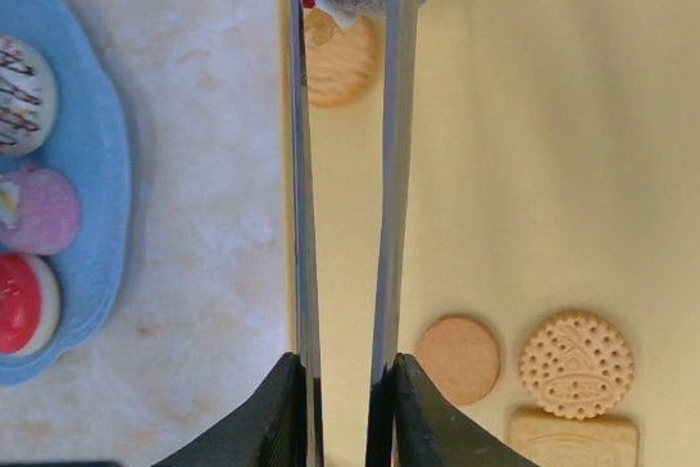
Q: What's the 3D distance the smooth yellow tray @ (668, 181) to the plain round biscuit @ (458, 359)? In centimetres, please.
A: about 12.1 cm
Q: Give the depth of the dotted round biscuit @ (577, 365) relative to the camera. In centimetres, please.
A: about 24.7 cm
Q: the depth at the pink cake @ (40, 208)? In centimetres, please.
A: about 32.9 cm
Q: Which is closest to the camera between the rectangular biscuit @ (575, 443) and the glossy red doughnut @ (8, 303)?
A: the rectangular biscuit
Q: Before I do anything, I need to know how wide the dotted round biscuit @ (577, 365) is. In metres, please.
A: about 0.048 m
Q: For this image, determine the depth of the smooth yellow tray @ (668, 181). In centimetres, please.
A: about 23.6 cm
